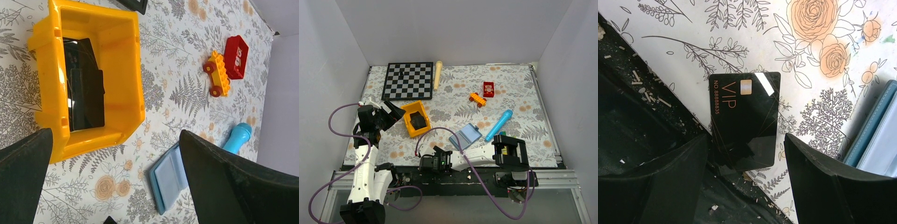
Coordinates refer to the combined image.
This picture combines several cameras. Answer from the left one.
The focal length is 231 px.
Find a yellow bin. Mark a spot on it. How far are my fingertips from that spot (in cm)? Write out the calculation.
Where the fingertips would meet: pixel (115, 134), depth ≈ 14.9 cm
Yellow bin: pixel (122, 110), depth ≈ 32.5 cm
Forward = object depth − fingertip depth = 32.5 − 14.9 = 17.6 cm
Right of the fingertips ≈ 0.8 cm
Down from the fingertips ≈ -1.2 cm
Distance = √(forward² + right² + down²) = √(17.6² + 0.8² + (-1.2)²) = 17.7 cm
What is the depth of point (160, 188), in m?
0.430
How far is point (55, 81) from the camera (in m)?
0.232
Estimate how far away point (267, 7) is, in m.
0.756
